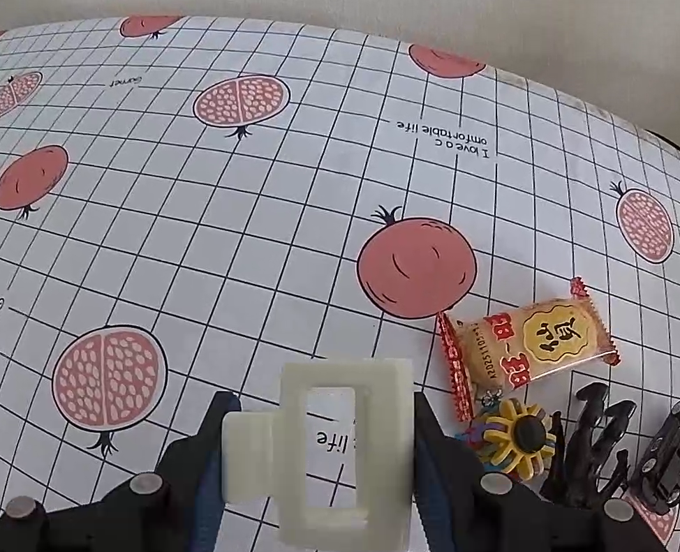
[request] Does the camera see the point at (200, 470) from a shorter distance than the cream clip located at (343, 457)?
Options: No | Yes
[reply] Yes
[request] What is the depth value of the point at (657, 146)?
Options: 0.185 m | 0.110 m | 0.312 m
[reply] 0.312 m
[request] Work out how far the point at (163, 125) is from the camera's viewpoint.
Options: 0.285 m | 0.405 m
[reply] 0.285 m
